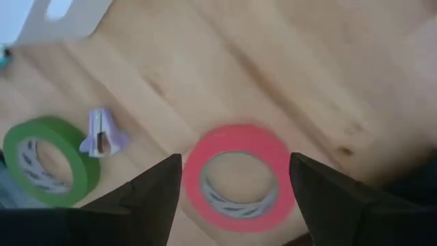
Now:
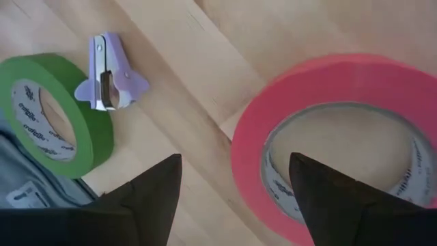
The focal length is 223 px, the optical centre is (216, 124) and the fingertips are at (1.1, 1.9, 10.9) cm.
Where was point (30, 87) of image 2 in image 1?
[32, 141]
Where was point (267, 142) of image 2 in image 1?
[201, 171]
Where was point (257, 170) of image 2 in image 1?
[199, 187]
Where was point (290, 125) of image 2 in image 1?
[215, 160]
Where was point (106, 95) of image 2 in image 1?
[99, 146]
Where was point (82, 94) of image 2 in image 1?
[84, 147]
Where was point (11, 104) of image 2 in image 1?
[16, 154]
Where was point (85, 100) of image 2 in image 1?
[86, 151]
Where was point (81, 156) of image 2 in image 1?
[77, 189]
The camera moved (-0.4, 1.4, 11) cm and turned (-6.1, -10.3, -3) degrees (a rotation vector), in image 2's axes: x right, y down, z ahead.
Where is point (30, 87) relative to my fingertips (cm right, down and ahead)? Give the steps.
Match in image 1: (32, 141)
Lens distortion: small
With the camera's turn undone = (32, 141) rotated by (6.1, 10.3, 3) degrees = (91, 109)
Parallax in x = 91 - 30 = 61 px
Pixels from centre = 91 - 216 = -125 px
Depth = (focal length × move right - pixels from centre × move ahead) / parallax = (223 × (-0.4) - (-125) × 11) / 61 = (-89.2 - (-1375)) / 61 = 1285.8 / 61 = 21.1 cm
Right of the camera ≈ -17.9 cm
Down from the camera ≈ -3.6 cm
Offset = (right, down, depth) - fingertips = (-17.9, -3.6, 21.1) - (1.1, 1.9, 10.9) = (-19.0, -5.5, 10.2) cm
Between the fingers? no
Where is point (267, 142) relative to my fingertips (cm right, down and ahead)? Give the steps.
Match in image 1: (201, 171)
Lens distortion: small
With the camera's turn undone = (201, 171) rotated by (6.1, 10.3, 3) degrees = (239, 147)
Parallax in x = 239 - 267 = -28 px
Pixels from centre = 239 - 216 = 23 px
Depth = (focal length × move right - pixels from centre × move ahead) / parallax = (223 × (-0.4) - 23 × 11) / (-28) = (-89.2 - 253) / (-28) = -342.2 / (-28) = 12.2 cm
Right of the camera = (x - centre x) × depth / focal length = (267 - 216) × 12.2 / 223 = 2.8 cm
Down from the camera = (y - centre y) × depth / focal length = (142 - 124) × 12.2 / 223 = 1.0 cm
Offset = (right, down, depth) - fingertips = (2.8, 1.0, 12.2) - (1.1, 1.9, 10.9) = (1.7, -0.9, 1.3) cm
Between the fingers? no
